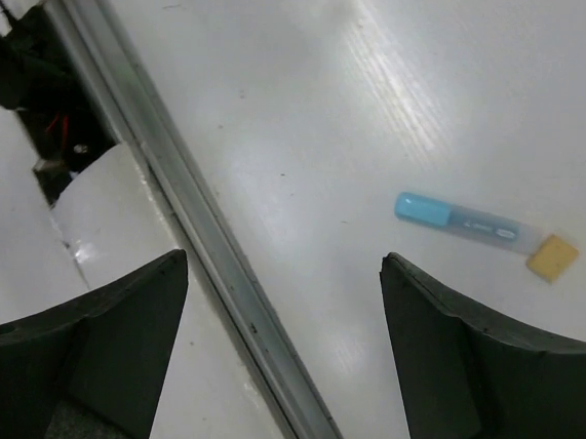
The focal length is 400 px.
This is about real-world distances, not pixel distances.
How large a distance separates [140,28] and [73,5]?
0.10 m

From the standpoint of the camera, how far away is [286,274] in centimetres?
40.6

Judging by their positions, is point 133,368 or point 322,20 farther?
point 322,20

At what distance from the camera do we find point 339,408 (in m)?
0.40

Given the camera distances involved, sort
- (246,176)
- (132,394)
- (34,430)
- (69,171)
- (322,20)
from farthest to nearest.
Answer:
(69,171)
(246,176)
(322,20)
(132,394)
(34,430)

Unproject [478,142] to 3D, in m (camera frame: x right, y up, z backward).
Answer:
(0.157, 0.065, -0.335)

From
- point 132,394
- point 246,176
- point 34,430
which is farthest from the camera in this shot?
point 246,176

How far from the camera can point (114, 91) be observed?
1.508 feet

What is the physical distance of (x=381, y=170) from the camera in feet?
1.20

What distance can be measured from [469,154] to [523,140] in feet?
0.14

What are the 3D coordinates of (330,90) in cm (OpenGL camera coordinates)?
(3.5, 12.0, -37.3)

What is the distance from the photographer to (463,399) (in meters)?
0.07

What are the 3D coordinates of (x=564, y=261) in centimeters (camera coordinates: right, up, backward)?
(21.4, -3.3, -31.2)

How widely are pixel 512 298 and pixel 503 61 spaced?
19.9 cm

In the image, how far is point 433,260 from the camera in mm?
356

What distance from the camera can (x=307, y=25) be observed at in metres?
0.37

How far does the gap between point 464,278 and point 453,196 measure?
0.07 metres

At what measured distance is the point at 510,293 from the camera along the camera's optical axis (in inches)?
13.30

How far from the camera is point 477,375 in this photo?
0.227 feet

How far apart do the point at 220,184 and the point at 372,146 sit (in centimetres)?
16.2

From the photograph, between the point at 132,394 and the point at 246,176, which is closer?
the point at 132,394

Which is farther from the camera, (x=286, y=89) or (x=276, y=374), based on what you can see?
(x=276, y=374)

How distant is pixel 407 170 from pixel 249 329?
232 millimetres
